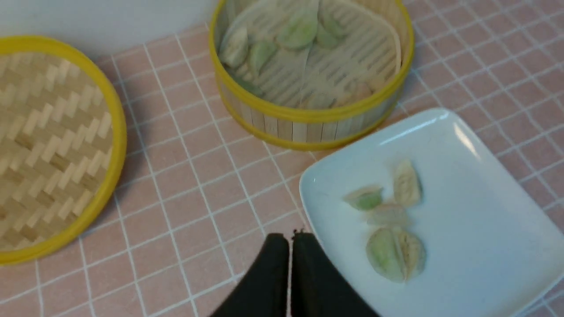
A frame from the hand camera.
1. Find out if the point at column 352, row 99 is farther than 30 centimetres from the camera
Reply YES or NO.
YES
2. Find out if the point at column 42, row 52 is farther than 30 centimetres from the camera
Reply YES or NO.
YES
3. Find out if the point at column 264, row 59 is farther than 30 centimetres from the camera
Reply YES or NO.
YES
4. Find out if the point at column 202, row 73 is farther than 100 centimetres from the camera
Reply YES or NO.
NO
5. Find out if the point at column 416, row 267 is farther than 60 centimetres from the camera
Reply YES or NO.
NO
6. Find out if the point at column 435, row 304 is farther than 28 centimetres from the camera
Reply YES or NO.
YES
